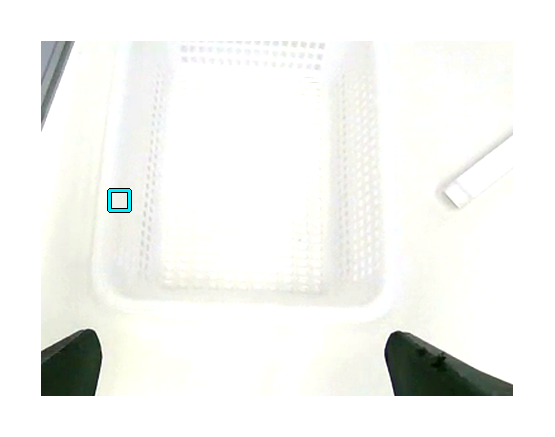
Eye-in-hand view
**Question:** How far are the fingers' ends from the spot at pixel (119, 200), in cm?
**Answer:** 33.9 cm

